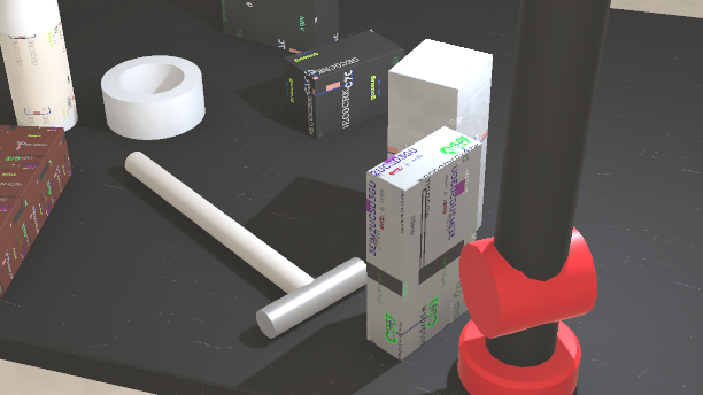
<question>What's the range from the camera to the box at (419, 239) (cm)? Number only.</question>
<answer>83.7</answer>
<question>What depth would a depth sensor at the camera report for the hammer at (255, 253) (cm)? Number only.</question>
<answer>97.9</answer>
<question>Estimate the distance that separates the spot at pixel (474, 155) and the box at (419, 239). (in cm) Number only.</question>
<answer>8.1</answer>
